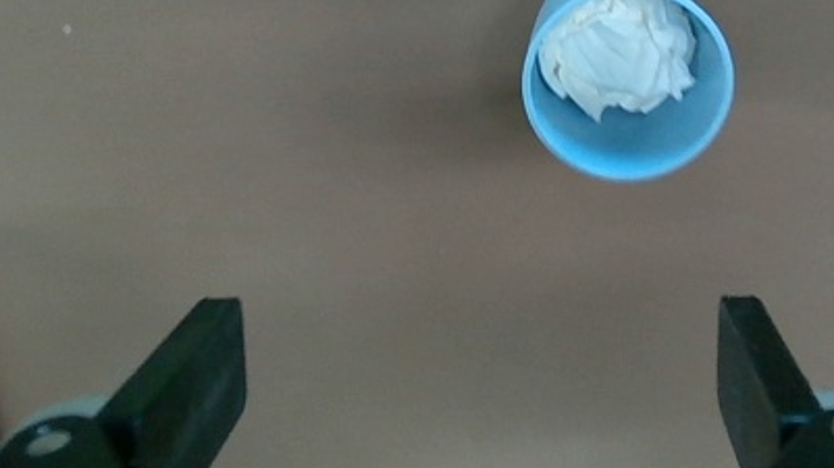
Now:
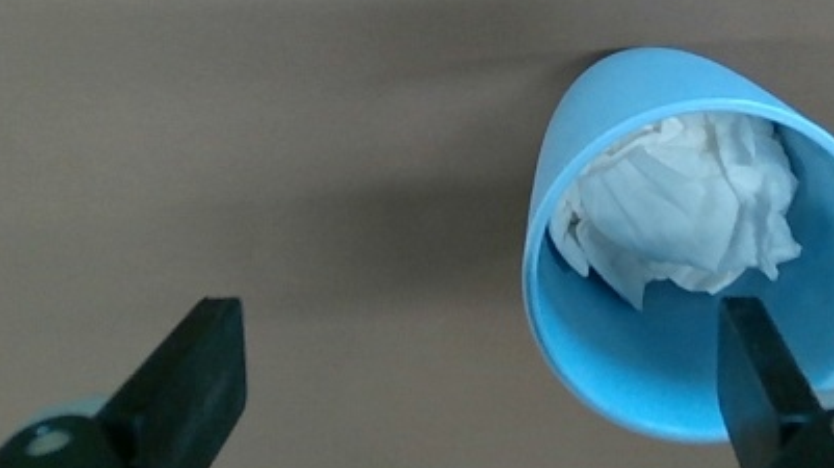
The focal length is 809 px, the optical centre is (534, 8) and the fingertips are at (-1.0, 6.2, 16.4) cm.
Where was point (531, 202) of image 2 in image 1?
[527, 54]
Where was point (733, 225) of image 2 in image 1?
[655, 68]
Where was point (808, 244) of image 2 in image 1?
[699, 77]
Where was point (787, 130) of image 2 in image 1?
[687, 10]
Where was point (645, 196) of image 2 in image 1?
[602, 51]
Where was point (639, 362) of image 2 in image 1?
[596, 146]
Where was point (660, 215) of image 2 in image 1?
[611, 62]
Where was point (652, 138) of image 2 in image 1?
[606, 15]
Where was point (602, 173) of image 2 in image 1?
[574, 37]
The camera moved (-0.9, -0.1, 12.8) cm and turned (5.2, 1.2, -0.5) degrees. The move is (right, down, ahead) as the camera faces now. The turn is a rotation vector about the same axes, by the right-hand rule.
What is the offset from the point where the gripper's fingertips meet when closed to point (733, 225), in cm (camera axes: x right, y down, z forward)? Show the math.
Same point in image 1: (655, 68)
Lens distortion: small
Without the rotation = (655, 68) rotated by (-5.2, -1.2, 0.5) degrees = (638, 143)
Parallax in x = 638 - 733 = -95 px
Pixels from centre = 638 - 534 = 104 px
Depth = (focal length × move right - pixels from centre × move ahead) / parallax = (809 × (-0.9) - 104 × 12.8) / (-95) = (-728.1 - 1331.2) / (-95) = -2059.3 / (-95) = 21.7 cm
Right of the camera = (x - centre x) × depth / focal length = (733 - 534) × 21.7 / 809 = 5.3 cm
Down from the camera = (y - centre y) × depth / focal length = (225 - 8) × 21.7 / 809 = 5.8 cm
Offset = (right, down, depth) - fingertips = (5.3, 5.8, 21.7) - (-1.0, 6.2, 16.4) = (6.3, -0.4, 5.3) cm
Between the fingers? no
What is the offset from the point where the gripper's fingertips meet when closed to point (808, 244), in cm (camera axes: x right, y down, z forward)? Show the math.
Same point in image 1: (699, 77)
Lens distortion: small
Without the rotation = (699, 77) rotated by (-5.2, -1.2, 0.5) degrees = (682, 153)
Parallax in x = 682 - 808 = -126 px
Pixels from centre = 682 - 534 = 148 px
Depth = (focal length × move right - pixels from centre × move ahead) / parallax = (809 × (-0.9) - 148 × 12.8) / (-126) = (-728.1 - 1894.4) / (-126) = -2622.5 / (-126) = 20.8 cm
Right of the camera = (x - centre x) × depth / focal length = (808 - 534) × 20.8 / 809 = 7.0 cm
Down from the camera = (y - centre y) × depth / focal length = (244 - 8) × 20.8 / 809 = 6.1 cm
Offset = (right, down, depth) - fingertips = (7.0, 6.1, 20.8) - (-1.0, 6.2, 16.4) = (8.0, -0.1, 4.4) cm
Between the fingers? no
